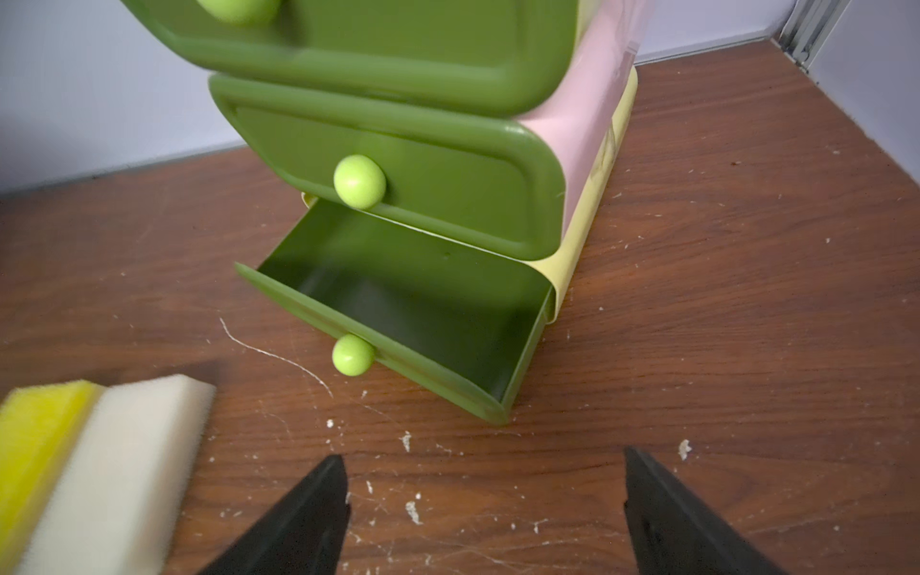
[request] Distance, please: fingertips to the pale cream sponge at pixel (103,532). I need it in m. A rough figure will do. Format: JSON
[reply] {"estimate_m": 0.25}
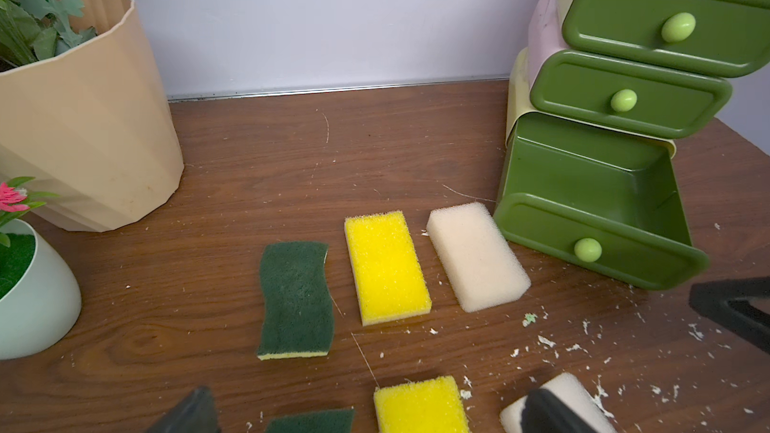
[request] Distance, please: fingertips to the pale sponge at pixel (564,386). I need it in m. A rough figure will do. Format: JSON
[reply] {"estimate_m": 0.26}
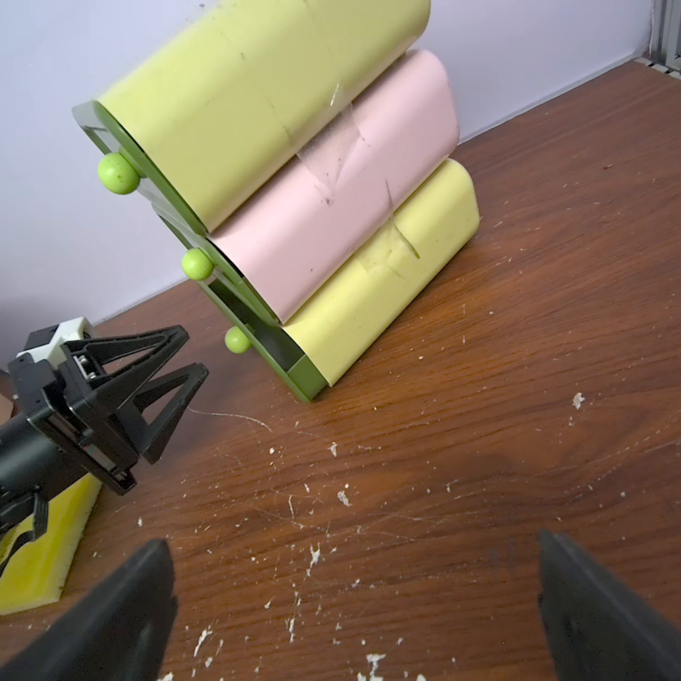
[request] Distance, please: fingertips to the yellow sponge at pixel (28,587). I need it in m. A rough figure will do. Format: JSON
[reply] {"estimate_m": 0.37}
